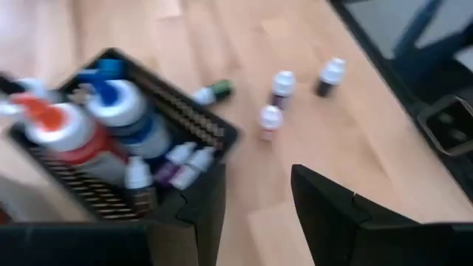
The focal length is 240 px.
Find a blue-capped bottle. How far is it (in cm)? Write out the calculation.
Location: (117, 104)
Endpoints: (107, 127), (141, 95)
Size in the image = sqrt((141 - 107)^2 + (127 - 95)^2) = 47 px
Real size: about 3.0 cm
Depth = focal length * real size / size in the image = 240 * 3.0 / 47 = 15.3 cm
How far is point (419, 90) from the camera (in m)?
0.266
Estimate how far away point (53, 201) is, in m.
0.216
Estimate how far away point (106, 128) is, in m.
0.159
